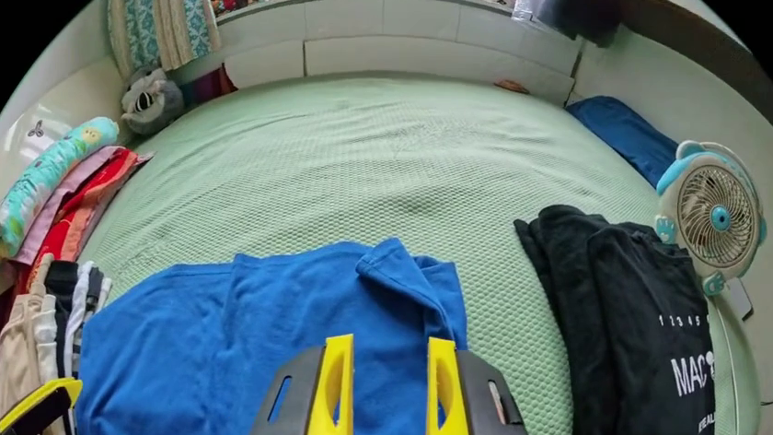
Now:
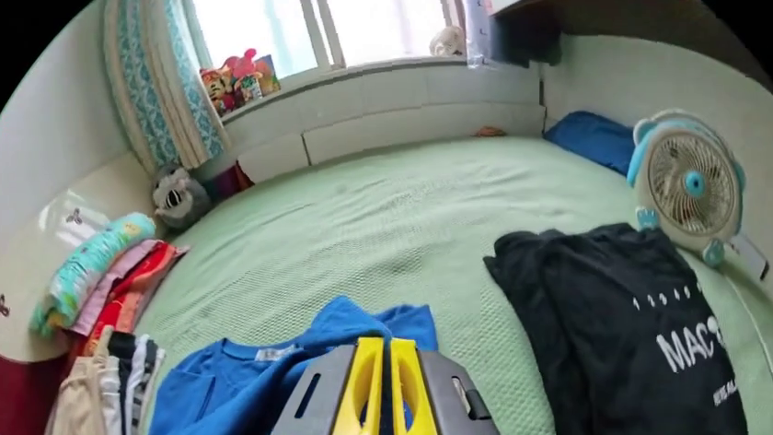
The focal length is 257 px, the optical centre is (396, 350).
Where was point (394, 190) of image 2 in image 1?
[405, 117]
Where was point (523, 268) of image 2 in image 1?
[571, 250]
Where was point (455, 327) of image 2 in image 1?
[482, 296]
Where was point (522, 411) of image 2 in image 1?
[543, 406]
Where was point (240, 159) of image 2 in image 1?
[227, 62]
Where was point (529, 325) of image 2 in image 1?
[567, 315]
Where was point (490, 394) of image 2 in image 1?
[516, 383]
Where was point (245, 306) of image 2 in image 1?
[213, 227]
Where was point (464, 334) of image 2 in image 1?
[491, 306]
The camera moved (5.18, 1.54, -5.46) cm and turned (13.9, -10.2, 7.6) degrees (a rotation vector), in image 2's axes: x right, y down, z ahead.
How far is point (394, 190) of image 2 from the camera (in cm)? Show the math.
Match in image 1: (405, 117)
Lens distortion: too large to triangulate
Depth by eye: about 58.3 cm
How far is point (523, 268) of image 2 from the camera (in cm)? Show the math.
Match in image 1: (571, 250)
Lens distortion: too large to triangulate
Depth by eye: about 23.2 cm
